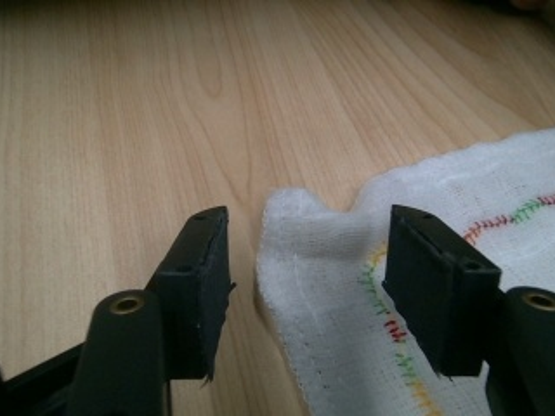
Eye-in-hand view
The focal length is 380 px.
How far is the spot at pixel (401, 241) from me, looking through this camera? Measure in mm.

88 millimetres from the camera.

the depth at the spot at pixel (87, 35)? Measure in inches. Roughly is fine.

Its depth is about 6 inches.

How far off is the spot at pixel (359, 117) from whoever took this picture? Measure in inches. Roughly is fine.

6 inches or so.

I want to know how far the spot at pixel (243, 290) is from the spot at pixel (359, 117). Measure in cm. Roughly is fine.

Roughly 8 centimetres.

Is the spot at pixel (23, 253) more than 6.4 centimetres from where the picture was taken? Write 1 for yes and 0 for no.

1

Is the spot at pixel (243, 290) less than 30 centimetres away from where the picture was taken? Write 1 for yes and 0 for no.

1

